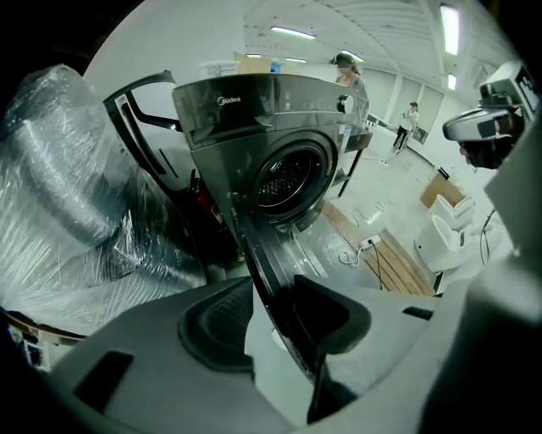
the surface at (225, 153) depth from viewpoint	0.28 metres
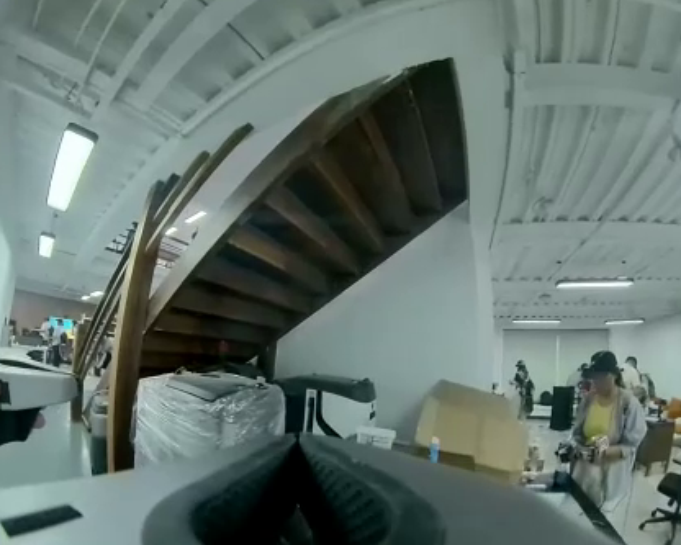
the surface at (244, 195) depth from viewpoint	1.09 metres
